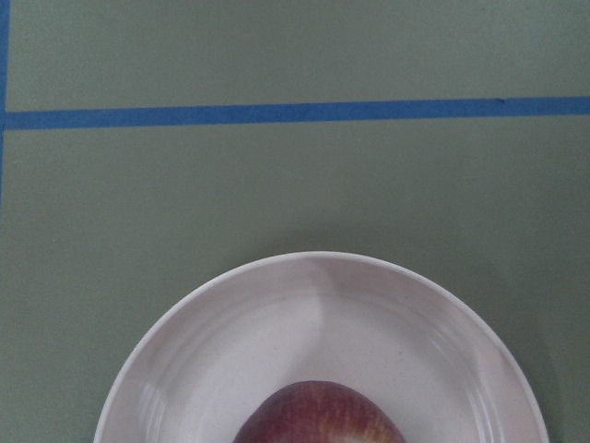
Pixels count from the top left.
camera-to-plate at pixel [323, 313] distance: 0.209 m
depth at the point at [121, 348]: 0.218 m
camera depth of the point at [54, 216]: 0.224 m
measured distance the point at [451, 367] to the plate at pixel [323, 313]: 0.065 m
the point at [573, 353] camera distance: 0.214 m
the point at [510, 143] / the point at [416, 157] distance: 0.050 m
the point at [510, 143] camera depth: 0.223 m
